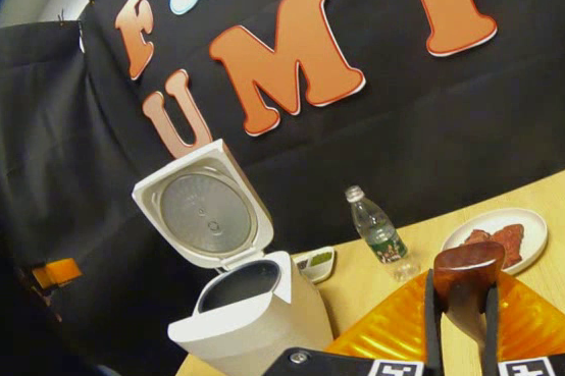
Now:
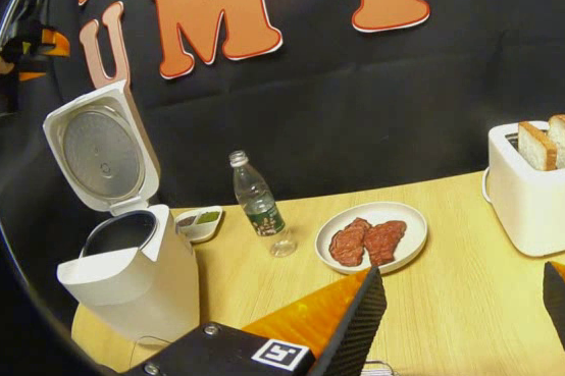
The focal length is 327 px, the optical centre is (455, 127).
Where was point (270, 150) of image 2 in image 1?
[374, 183]
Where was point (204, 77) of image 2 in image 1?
[292, 128]
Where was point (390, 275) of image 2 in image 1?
[521, 274]
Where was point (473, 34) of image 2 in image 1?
[541, 38]
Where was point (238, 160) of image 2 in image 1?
[354, 195]
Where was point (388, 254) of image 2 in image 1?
[514, 256]
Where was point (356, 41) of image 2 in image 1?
[435, 66]
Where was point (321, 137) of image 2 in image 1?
[423, 160]
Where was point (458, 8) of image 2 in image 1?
[521, 17]
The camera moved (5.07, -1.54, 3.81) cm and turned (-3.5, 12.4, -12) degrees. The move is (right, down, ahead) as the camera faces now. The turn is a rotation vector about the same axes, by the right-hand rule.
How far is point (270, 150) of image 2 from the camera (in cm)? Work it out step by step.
Match in image 1: (374, 183)
Lens distortion: too large to triangulate
Depth by eye ~ 67.4 cm
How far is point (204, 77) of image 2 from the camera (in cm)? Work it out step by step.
Match in image 1: (292, 128)
Lens distortion: too large to triangulate
Depth by eye ~ 57.7 cm
